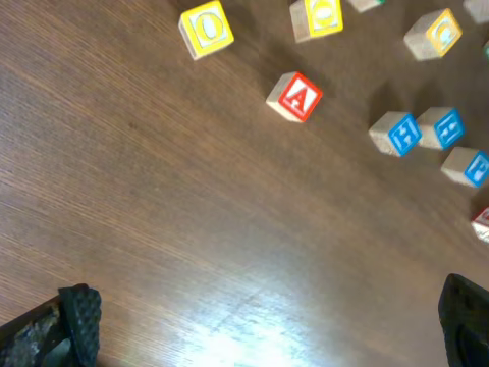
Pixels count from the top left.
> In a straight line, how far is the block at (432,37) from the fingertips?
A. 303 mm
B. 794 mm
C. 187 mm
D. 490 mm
A. 303 mm
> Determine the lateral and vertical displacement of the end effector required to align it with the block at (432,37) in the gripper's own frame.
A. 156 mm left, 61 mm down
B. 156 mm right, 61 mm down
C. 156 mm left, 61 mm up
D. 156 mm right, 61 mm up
D. 156 mm right, 61 mm up
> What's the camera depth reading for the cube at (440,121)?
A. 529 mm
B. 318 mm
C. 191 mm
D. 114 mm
B. 318 mm
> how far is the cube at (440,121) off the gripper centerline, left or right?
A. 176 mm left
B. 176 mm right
B. 176 mm right
